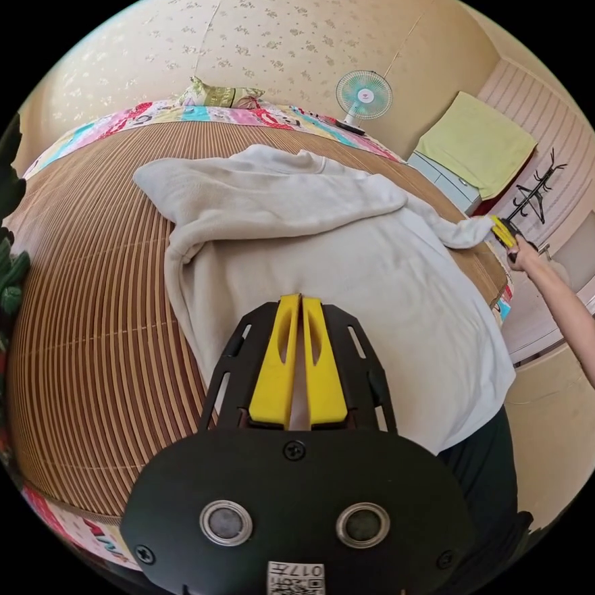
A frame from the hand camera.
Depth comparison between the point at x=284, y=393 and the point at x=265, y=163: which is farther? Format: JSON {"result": "point at x=265, y=163"}
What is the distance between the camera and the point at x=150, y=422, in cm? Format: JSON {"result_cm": 8.4}
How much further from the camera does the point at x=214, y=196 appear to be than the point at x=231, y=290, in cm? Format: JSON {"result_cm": 2.7}
